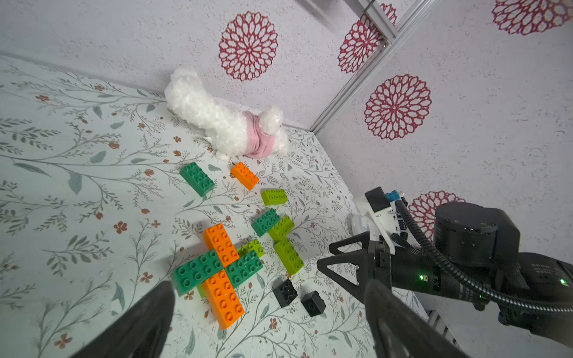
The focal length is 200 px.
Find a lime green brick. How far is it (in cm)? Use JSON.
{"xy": [285, 250], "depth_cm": 41.1}
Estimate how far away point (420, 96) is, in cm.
64.7
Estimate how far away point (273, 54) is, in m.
0.58
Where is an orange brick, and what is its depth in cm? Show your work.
Position in the image: (218, 287)
Edge pixels: (211, 305), (235, 294)
Apparent span = √((235 − 211)² + (305 − 294)²) = 26 px
True span ≈ 3.6 cm
Distance = focal length × true span ÷ apparent span = 200 × 3.6 ÷ 26 = 27.7 cm
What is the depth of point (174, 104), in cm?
37.3
